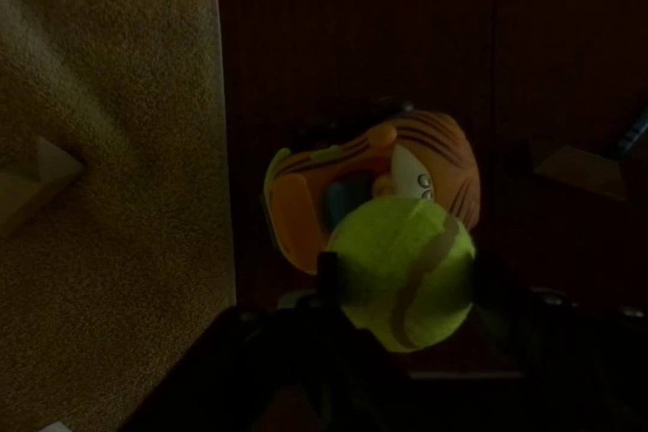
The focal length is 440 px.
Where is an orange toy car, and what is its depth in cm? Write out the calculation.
Pixel: (410, 159)
Opposite edges: (269, 219), (474, 159)
Span in pixels = sqrt((474 - 269)**2 + (219 - 159)**2) = 214 px
Physical span ~ 11.2 cm
Depth = focal length * physical span / span in pixels = 440 * 11.2 / 214 = 23.0 cm
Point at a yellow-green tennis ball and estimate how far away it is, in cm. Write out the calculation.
Pixel: (401, 242)
Opposite edges: (388, 196), (425, 346)
Span in pixels = sqrt((425 - 388)**2 + (346 - 196)**2) = 154 px
Physical span ~ 5.9 cm
Depth = focal length * physical span / span in pixels = 440 * 5.9 / 154 = 16.9 cm
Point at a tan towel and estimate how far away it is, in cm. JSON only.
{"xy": [81, 299], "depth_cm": 26.2}
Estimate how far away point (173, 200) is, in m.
0.26
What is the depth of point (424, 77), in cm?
27.1
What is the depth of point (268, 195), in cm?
24.1
